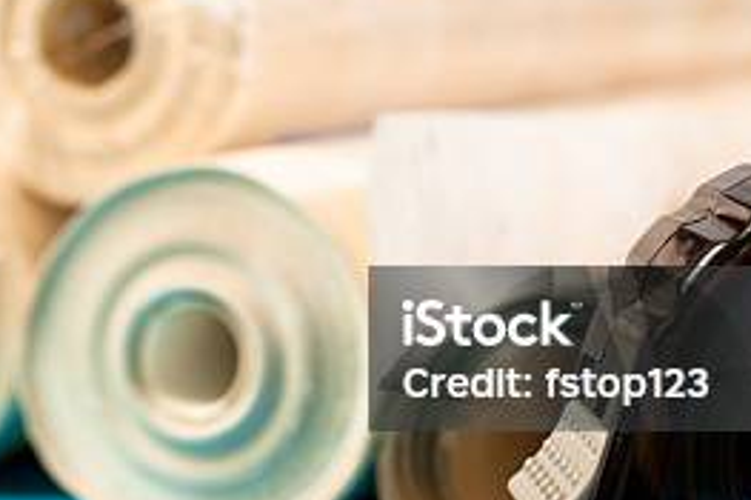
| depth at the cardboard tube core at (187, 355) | 71.3 centimeters. |
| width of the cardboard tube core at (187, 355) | 2.2 centimeters. |
